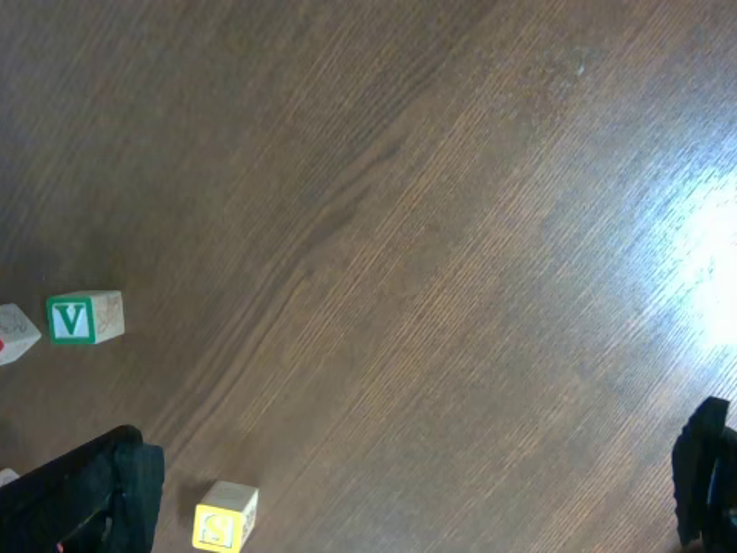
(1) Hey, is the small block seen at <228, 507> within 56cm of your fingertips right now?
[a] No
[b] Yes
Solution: [b]
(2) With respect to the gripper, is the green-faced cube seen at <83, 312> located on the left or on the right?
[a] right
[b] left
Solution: [b]
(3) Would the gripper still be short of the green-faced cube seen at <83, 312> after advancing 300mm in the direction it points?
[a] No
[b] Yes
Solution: [a]
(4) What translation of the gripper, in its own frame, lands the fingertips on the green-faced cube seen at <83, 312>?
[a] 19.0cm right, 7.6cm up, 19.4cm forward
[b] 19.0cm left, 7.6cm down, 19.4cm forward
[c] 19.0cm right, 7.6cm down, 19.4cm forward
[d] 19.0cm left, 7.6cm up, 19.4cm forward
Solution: [b]
